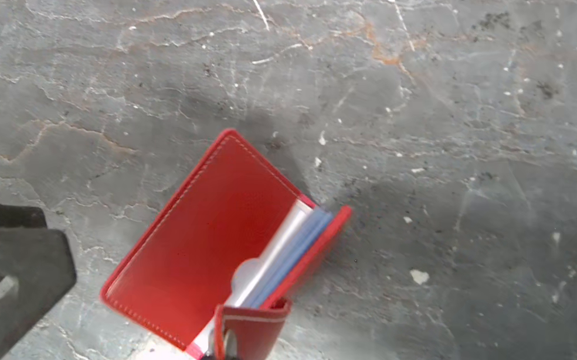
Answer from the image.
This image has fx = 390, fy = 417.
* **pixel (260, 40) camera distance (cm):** 25.4
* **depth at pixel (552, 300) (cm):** 21.4
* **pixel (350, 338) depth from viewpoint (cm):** 21.7
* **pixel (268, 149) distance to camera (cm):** 24.0
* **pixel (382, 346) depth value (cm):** 21.5
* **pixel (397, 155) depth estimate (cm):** 23.2
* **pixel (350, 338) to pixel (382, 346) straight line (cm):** 1.5
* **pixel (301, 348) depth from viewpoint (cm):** 21.8
